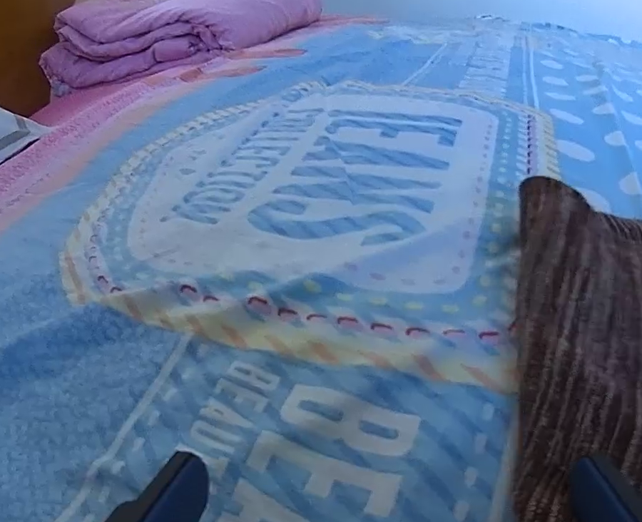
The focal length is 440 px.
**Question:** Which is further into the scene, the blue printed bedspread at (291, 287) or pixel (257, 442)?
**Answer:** blue printed bedspread at (291, 287)

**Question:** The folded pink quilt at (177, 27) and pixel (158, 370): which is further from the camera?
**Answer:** folded pink quilt at (177, 27)

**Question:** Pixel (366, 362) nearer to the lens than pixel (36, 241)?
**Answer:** Yes

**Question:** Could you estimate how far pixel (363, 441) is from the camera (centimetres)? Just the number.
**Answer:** 12.0

